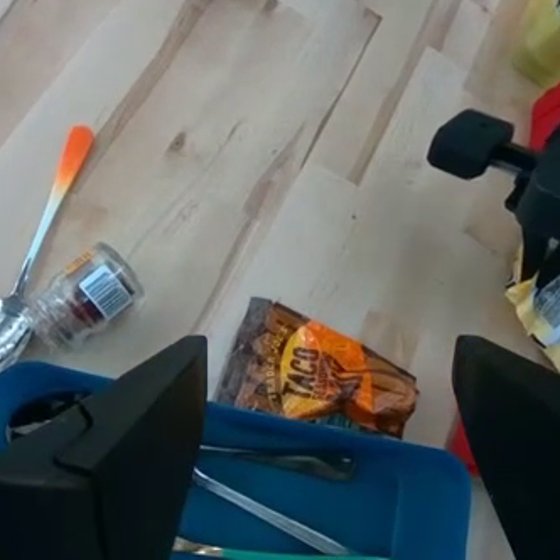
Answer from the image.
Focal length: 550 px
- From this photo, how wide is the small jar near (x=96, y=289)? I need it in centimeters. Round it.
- 4 centimeters
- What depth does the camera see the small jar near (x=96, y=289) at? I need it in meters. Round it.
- 0.30 meters
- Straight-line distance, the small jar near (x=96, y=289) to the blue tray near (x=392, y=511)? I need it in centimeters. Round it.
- 23 centimeters
